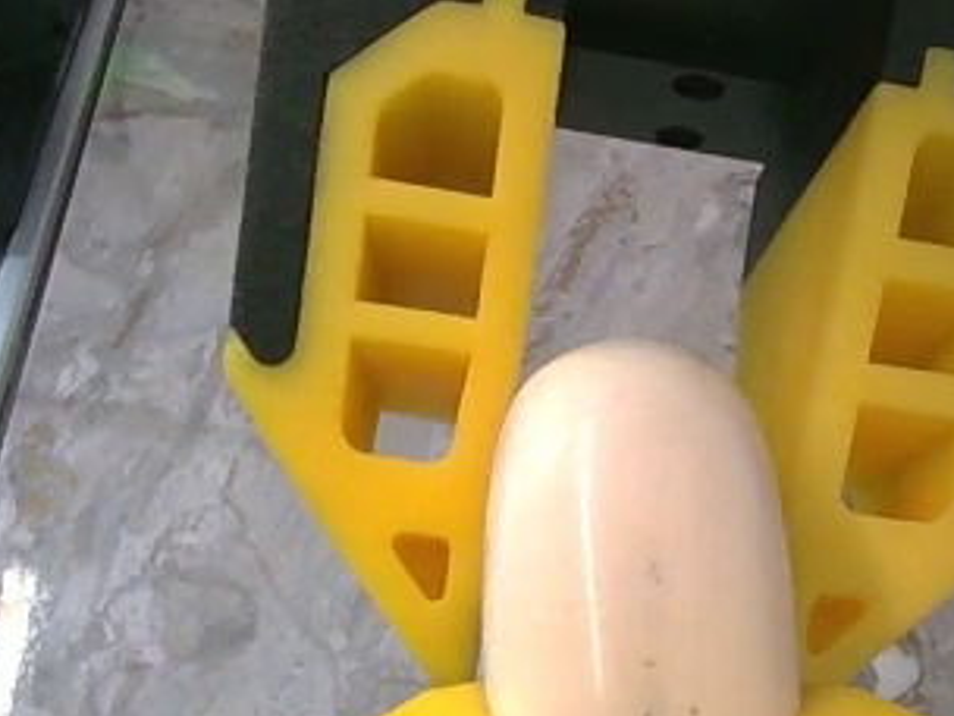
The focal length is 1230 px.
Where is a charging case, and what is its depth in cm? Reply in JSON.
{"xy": [626, 582], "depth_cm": 8.0}
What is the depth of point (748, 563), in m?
0.08
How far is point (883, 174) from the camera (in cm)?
11.0
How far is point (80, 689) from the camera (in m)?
0.36
